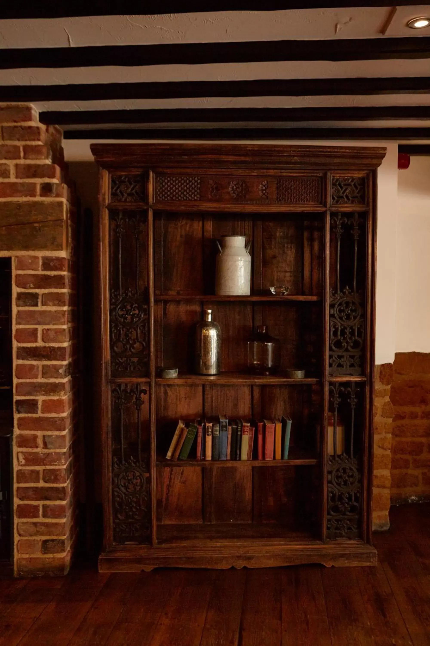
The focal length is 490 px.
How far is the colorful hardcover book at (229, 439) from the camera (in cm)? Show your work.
Endpoints: (230, 423), (228, 460)
Real size ≈ 20.3 cm
Size in pixels = √((230 - 228)² + (460 - 423)²) = 37 px
Depth = focal length · real size / size in pixels = 490 · 20.3 / 37 = 268.8 cm
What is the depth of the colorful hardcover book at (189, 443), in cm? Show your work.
Endpoints: (194, 423), (182, 460)
Real size ≈ 21.5 cm
Size in pixels = √((194 - 182)² + (460 - 423)²) = 39 px
Depth = focal length · real size / size in pixels = 490 · 21.5 / 39 = 270.1 cm
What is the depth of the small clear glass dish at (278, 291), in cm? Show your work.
Endpoints: (269, 289), (289, 288)
Real size ≈ 11.6 cm
Size in pixels = √((289 - 269)² + (289 - 288)²) = 20 px
Depth = focal length · real size / size in pixels = 490 · 11.6 / 20 = 284.2 cm
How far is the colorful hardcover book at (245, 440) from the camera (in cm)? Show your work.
Endpoints: (246, 422), (243, 460)
Real size ≈ 21.7 cm
Size in pixels = √((246 - 243)² + (460 - 422)²) = 38 px
Depth = focal length · real size / size in pixels = 490 · 21.7 / 38 = 279.8 cm
